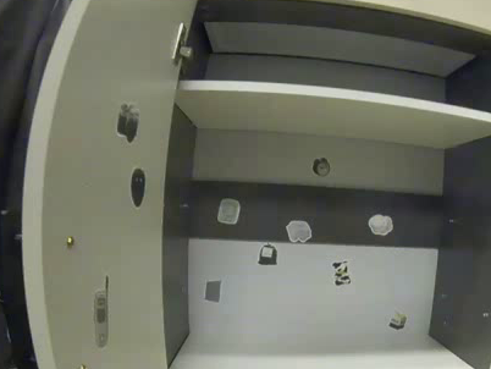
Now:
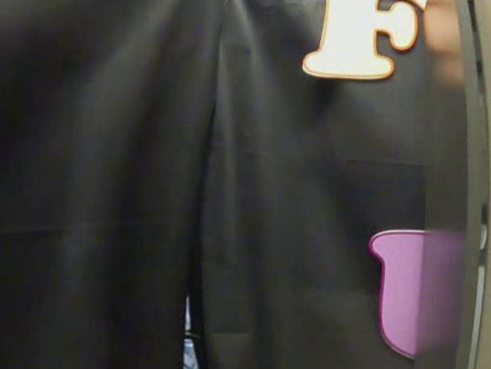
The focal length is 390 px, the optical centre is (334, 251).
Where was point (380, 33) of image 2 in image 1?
hidden
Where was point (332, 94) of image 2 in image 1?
hidden
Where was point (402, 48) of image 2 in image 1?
hidden
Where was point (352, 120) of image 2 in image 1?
hidden
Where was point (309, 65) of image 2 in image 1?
hidden
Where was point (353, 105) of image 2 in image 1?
hidden
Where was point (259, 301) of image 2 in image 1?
hidden
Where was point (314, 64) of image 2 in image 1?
hidden
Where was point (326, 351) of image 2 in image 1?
hidden
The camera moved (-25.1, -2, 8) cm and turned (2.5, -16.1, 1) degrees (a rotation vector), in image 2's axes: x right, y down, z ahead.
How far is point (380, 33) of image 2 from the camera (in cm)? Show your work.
In image 1: hidden, so can't triangulate
Depth by eye ≈ 66.5 cm
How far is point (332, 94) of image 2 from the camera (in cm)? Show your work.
In image 1: hidden, so can't triangulate
Depth by eye ≈ 69.0 cm
